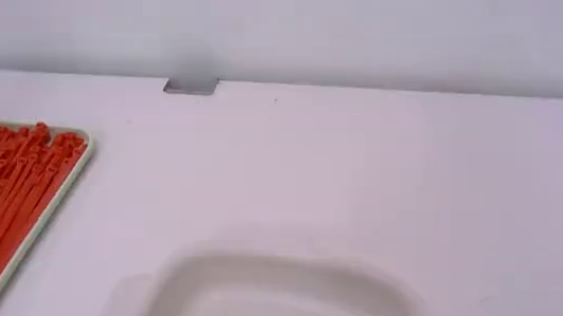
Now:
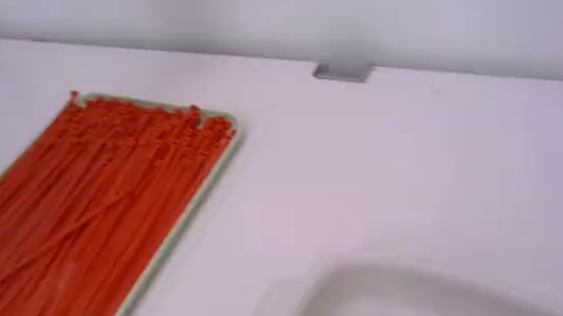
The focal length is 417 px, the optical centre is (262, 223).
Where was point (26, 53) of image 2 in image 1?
out of view
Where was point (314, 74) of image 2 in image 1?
[165, 89]
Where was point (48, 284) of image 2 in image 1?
out of view
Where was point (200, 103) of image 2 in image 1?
[47, 120]
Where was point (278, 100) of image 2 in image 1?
[131, 115]
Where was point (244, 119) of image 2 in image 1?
[96, 134]
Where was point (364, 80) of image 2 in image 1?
[211, 94]
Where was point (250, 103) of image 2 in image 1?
[102, 118]
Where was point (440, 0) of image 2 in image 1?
[268, 20]
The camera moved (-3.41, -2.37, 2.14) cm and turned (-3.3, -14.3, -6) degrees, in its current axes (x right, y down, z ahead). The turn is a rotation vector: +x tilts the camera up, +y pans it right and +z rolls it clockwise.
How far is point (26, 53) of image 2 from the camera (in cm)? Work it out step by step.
In image 1: out of view, so can't triangulate
Depth ≈ 68.6 cm
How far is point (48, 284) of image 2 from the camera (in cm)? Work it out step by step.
In image 1: out of view, so can't triangulate
Depth ≈ 37.3 cm
